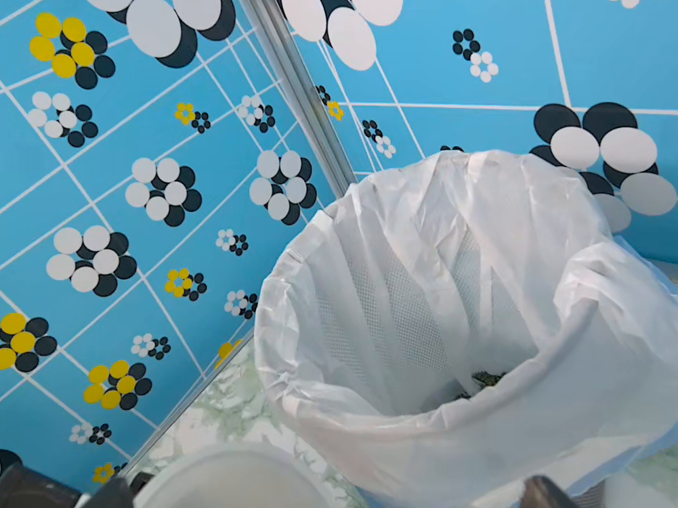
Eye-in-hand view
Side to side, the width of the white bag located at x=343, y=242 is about nineteen centimetres.
